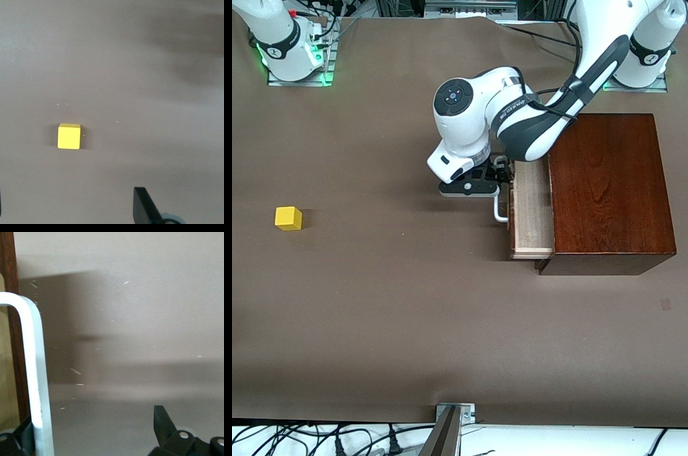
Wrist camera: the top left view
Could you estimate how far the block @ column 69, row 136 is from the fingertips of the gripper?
35.1 cm
